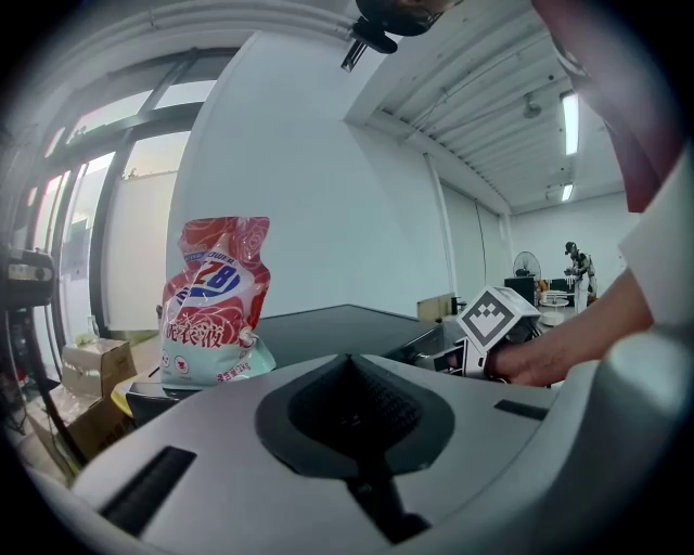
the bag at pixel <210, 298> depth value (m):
0.18
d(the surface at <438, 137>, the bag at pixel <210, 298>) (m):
2.78
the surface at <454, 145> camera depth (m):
1.76
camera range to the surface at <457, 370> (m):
0.18
